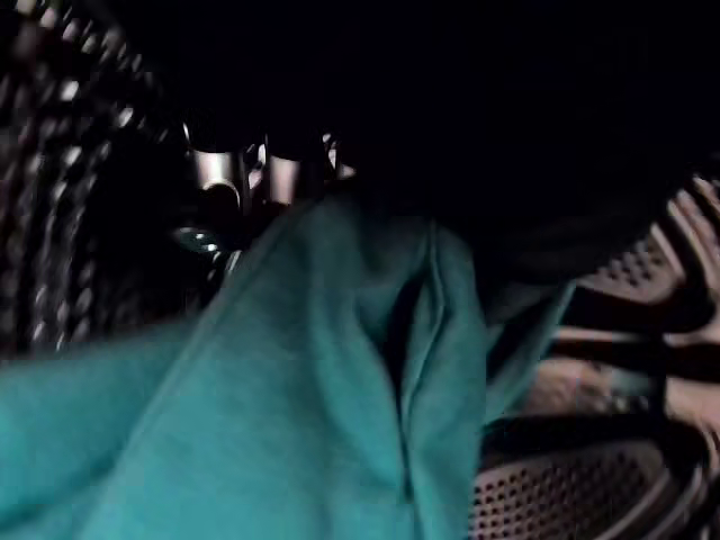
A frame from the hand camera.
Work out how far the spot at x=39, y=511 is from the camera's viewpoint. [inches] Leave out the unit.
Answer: 2.6
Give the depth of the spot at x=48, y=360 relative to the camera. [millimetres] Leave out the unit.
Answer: 75
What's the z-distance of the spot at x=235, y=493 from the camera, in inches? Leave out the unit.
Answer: 2.6
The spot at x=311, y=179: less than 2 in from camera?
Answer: no
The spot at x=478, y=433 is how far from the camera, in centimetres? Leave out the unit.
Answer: 7.6
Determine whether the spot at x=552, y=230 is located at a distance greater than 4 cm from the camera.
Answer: yes
